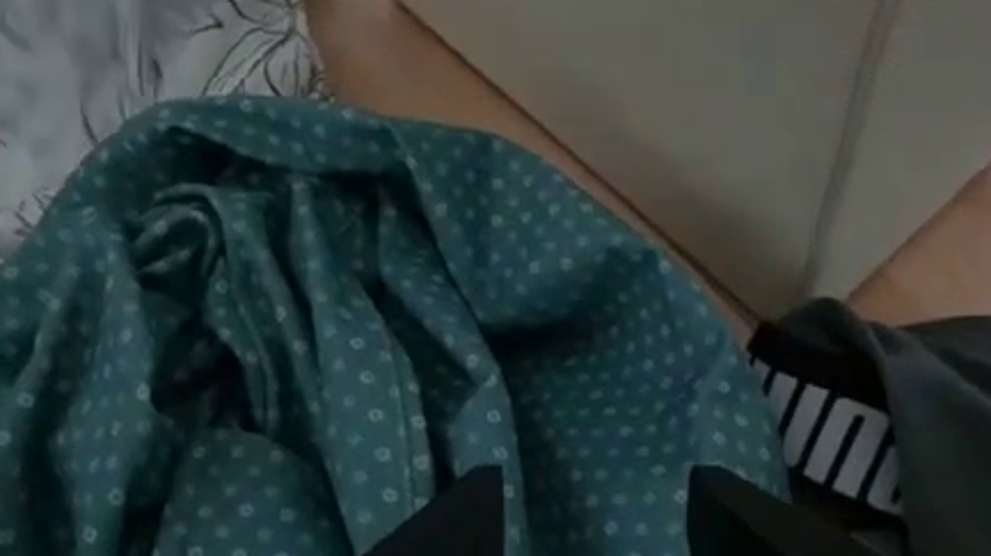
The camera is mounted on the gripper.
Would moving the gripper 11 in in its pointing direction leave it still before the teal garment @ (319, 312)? No.
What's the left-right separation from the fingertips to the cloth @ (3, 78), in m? Probably 0.26 m to the left.
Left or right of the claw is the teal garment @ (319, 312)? Left, no doubt.
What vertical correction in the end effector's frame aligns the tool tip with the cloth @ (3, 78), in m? It's 0.06 m up in the gripper's frame.
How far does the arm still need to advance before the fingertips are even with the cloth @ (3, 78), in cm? 28 cm from the fingertips.
